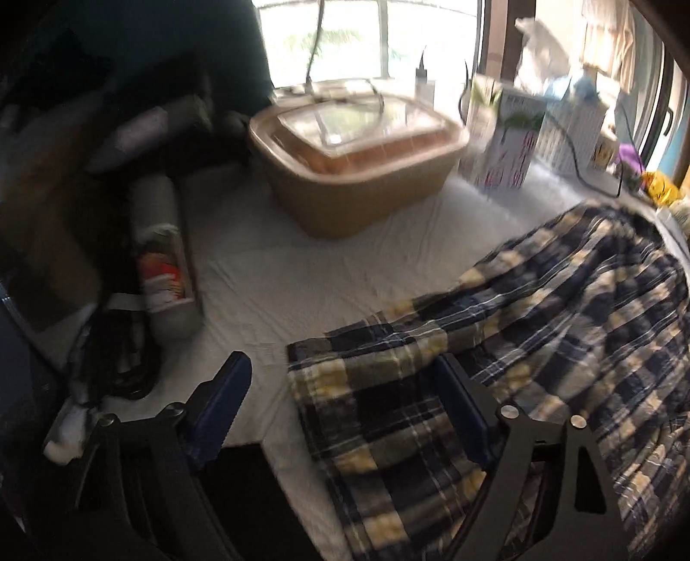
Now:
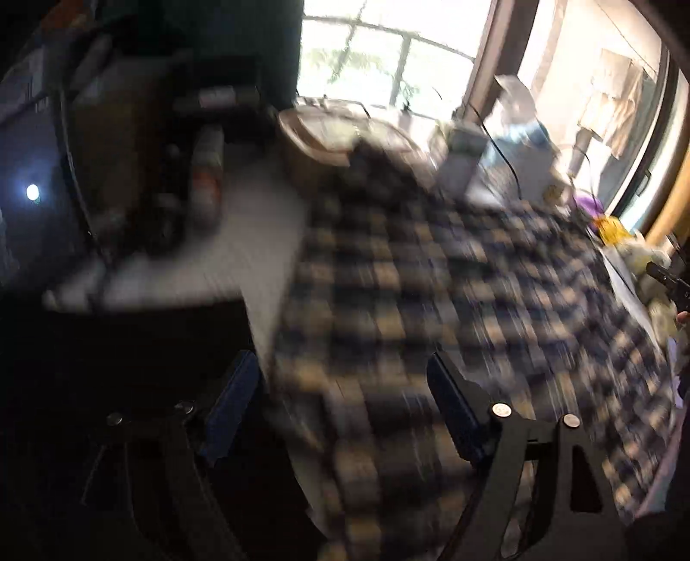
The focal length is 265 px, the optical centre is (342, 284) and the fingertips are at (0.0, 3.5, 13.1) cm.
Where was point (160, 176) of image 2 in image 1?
[114, 258]
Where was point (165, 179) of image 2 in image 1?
[118, 267]
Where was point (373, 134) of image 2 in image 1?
[389, 117]
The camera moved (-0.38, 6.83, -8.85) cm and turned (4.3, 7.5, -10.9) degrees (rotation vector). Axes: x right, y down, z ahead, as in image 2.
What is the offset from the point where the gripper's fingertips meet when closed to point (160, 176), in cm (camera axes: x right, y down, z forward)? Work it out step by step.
In image 1: (114, 258)
Lens distortion: too large to triangulate
Depth ~ 21.3 cm
Right of the camera ~ -19.1 cm
Down from the camera ~ -11.4 cm
From the fingertips = (right, down, depth) - fingertips = (-19.1, -11.4, 21.3) - (0.0, 3.5, 13.1) = (-19.1, -14.9, 8.2) cm
Between the fingers? no
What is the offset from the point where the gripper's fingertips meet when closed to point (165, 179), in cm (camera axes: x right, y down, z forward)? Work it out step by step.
In image 1: (118, 267)
Lens distortion: too large to triangulate
Depth ~ 21.0 cm
Right of the camera ~ -17.9 cm
Down from the camera ~ -10.7 cm
From the fingertips = (right, down, depth) - fingertips = (-17.9, -10.7, 21.0) - (0.0, 3.5, 13.1) = (-17.9, -14.2, 7.9) cm
Between the fingers? no
